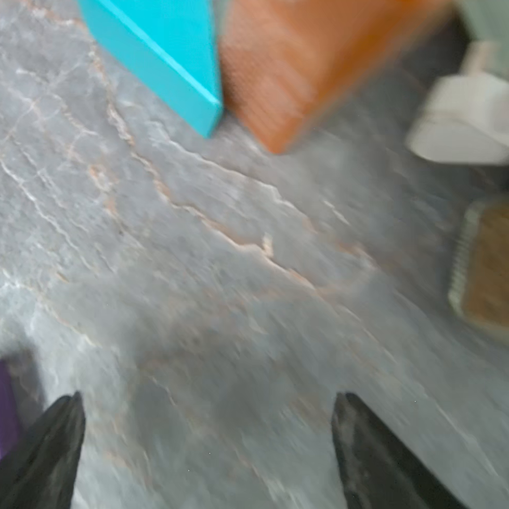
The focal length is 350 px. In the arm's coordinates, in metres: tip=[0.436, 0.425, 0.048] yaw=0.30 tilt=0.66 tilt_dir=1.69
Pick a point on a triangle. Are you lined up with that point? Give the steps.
Triangle: pixel (152, 41)
Where the gripper would land if lowered vertically: (199, 384)
Error right in the picture ≈ -0.019 m
Error up in the picture ≈ 0.097 m
Picture right, in the arm's axes = (cos(yaw), sin(yaw)) = (cos(0.30), sin(0.30)) = (0.955, 0.296)
Picture up, in the arm's axes = (-sin(yaw), cos(yaw)) = (-0.296, 0.955)
Move = error right · picture right + error up · picture up = -0.019 · (0.955, 0.296) + 0.097 · (-0.296, 0.955) = (-0.047, 0.087) m
Target = tip + move = (0.436, 0.425) + (-0.047, 0.087) = (0.389, 0.512) m
Distance to move = √((-0.047)² + 0.087²) = 0.099 m
Lined up (within 0.02 m)? 0.099 ≥ 0.02, so no
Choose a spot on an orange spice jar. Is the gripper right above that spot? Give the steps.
Orange spice jar: pixel (314, 21)
Where the gripper would land if lowered vertically: (199, 384)
Error right in the picture ≈ 0.015 m
Error up in the picture ≈ 0.080 m
Picture right, in the arm's axes = (cos(yaw), sin(yaw)) = (cos(0.30), sin(0.30)) = (0.955, 0.296)
Picture up, in the arm's axes = (-sin(yaw), cos(yaw)) = (-0.296, 0.955)
Move = error right · picture right + error up · picture up = 0.015 · (0.955, 0.296) + 0.080 · (-0.296, 0.955) = (-0.009, 0.081) m
Target = tip + move = (0.436, 0.425) + (-0.009, 0.081) = (0.427, 0.506) m
Distance to move = √((-0.009)² + 0.081²) = 0.081 m
Lined up (within 0.02 m)? 0.081 ≥ 0.02, so no
